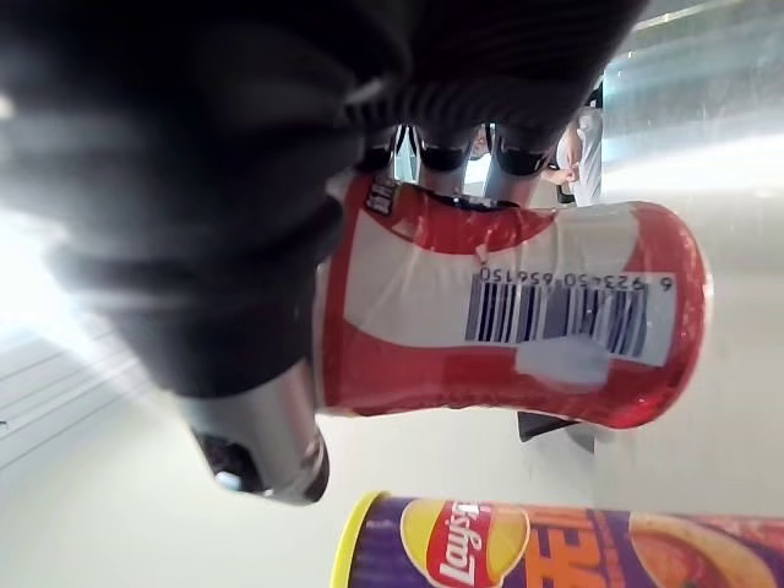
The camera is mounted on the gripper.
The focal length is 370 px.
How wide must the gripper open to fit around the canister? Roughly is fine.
around 51 millimetres
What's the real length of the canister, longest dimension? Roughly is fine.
around 84 millimetres
